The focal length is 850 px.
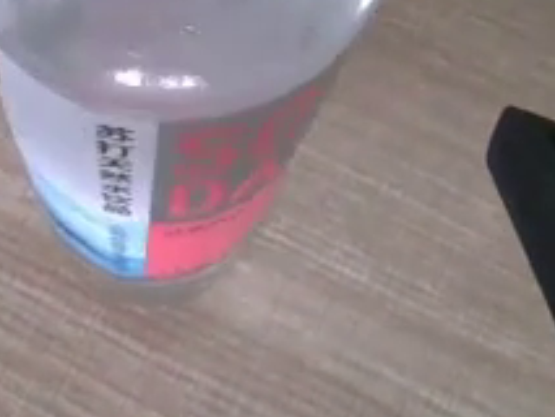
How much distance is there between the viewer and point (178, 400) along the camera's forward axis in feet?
0.776

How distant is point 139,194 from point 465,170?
0.161 meters

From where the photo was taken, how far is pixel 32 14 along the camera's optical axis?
9.6cm

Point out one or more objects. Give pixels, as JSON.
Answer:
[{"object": "water bottle", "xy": [181, 9]}]

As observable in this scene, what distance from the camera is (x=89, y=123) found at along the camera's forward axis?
103 millimetres

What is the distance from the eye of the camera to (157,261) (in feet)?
0.566

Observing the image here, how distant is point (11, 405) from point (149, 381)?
3.9cm

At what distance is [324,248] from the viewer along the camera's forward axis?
0.256 meters

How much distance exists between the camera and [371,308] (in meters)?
0.253

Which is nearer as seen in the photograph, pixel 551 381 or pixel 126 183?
pixel 126 183

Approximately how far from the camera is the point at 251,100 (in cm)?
10.0

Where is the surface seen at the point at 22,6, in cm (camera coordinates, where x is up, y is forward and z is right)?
(2.4, 9.6, -3.0)

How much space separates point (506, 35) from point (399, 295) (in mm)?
91

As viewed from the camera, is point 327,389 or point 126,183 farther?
point 327,389

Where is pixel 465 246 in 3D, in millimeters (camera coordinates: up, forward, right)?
(-11, 263, 52)

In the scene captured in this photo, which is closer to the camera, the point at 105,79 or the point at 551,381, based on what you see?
the point at 105,79

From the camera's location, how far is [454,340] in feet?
0.837
